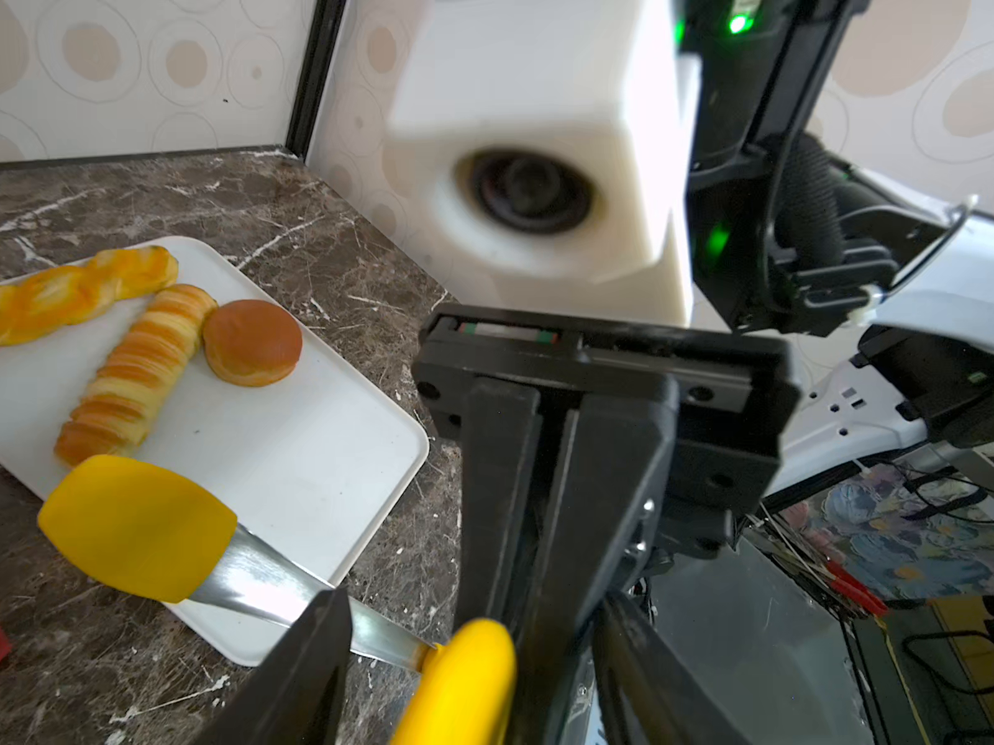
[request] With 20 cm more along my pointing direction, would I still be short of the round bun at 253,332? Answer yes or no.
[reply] Yes
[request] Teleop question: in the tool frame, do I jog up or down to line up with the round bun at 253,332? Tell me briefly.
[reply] The gripper should go down.
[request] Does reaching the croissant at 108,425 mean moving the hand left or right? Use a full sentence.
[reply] With the gripper as reference, the croissant at 108,425 sits to the left.
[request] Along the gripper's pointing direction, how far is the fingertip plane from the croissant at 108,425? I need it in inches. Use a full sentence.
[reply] In the pointing direction, the distance still to close between the jaws and the croissant at 108,425 is 8.0 in.
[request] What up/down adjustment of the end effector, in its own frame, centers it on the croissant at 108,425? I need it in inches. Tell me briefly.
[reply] Move the gripper 3.5 in down.
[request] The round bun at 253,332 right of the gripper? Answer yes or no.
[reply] No
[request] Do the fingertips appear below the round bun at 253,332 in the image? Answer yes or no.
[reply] Yes.
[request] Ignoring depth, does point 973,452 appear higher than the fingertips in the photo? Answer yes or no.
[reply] Yes.
